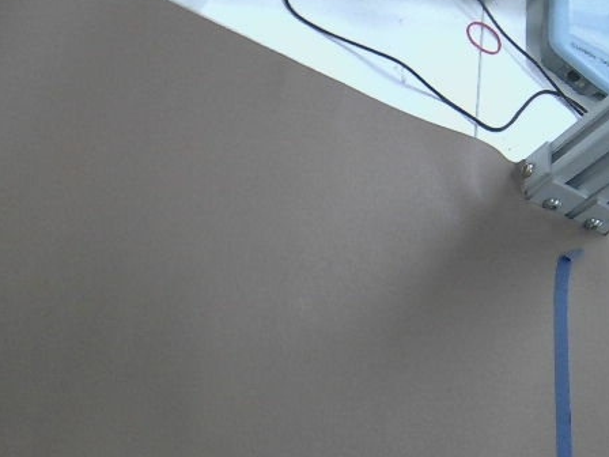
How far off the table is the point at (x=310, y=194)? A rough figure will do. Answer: 0 in
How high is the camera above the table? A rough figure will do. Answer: 10 in
